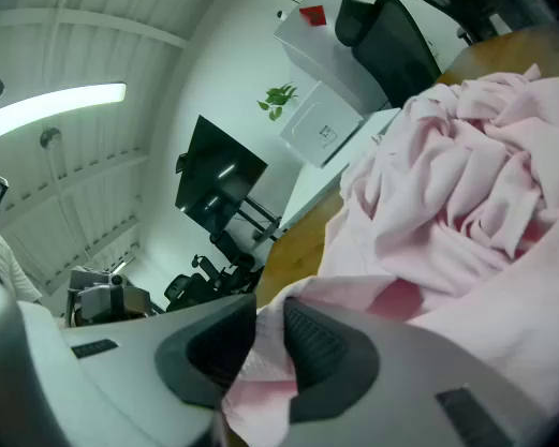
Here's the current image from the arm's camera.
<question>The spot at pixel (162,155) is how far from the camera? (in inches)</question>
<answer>75.1 inches</answer>
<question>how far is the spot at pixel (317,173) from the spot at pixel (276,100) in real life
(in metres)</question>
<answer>0.456 metres</answer>
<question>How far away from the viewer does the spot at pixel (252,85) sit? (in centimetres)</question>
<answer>127.2 centimetres</answer>
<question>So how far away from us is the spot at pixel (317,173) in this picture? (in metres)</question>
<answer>0.763 metres</answer>
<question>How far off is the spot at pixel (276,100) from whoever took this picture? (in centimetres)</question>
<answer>73.1 centimetres</answer>
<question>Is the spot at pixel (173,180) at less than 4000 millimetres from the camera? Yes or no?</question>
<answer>yes</answer>
